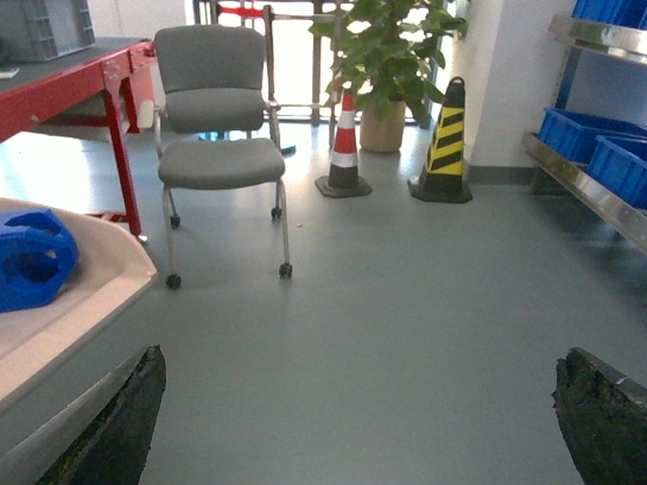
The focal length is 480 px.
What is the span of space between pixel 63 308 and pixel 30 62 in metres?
1.721

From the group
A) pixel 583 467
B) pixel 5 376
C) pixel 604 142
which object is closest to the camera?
pixel 583 467

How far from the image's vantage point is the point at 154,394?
93mm

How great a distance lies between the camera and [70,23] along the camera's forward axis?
1802 millimetres

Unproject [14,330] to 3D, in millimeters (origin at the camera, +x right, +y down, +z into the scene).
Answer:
(-177, 51, 266)

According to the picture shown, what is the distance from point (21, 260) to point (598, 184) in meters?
2.260

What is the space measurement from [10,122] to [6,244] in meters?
1.223

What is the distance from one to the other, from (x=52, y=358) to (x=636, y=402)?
25.7 cm

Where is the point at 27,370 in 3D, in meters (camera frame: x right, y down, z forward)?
(-0.150, 0.065, 0.235)

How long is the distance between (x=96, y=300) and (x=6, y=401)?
0.244 ft

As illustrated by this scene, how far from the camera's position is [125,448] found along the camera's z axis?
0.080 metres

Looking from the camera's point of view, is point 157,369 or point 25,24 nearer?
point 157,369

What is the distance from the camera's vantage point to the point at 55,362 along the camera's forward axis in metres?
0.249

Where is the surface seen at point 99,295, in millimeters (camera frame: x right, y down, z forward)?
(-139, 33, 289)

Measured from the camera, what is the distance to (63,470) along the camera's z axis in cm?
6.5

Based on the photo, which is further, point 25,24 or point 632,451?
point 25,24

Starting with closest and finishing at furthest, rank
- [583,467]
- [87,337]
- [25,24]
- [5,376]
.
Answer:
1. [583,467]
2. [5,376]
3. [87,337]
4. [25,24]

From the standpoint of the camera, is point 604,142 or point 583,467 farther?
point 604,142

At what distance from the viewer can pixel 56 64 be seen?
163.0cm

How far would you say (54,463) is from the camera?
2.61 inches

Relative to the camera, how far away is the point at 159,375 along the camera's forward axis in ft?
0.315

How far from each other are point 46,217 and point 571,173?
2.411 metres

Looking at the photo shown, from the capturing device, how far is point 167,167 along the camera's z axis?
1.800m
